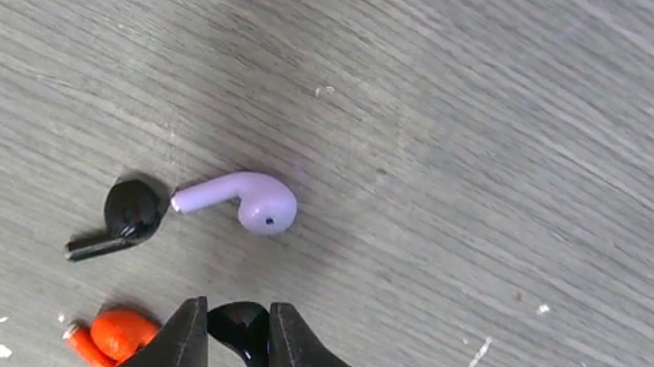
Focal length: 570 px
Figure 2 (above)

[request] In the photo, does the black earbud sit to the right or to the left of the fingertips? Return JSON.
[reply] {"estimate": "left"}
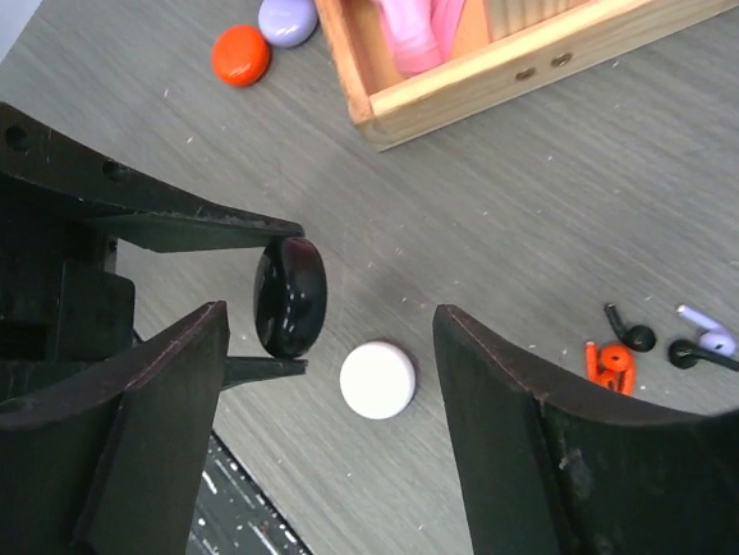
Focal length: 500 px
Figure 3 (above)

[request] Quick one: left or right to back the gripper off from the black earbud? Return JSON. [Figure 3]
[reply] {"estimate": "left"}
